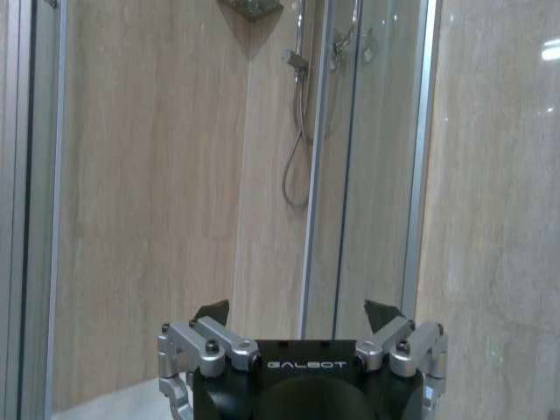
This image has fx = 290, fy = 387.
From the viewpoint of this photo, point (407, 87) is 89.7 cm away.
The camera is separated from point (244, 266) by 141.4 cm.
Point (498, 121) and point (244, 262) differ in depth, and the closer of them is point (498, 121).
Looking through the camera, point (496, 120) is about 74.1 cm away.
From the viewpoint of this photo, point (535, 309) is 67.7 cm away.
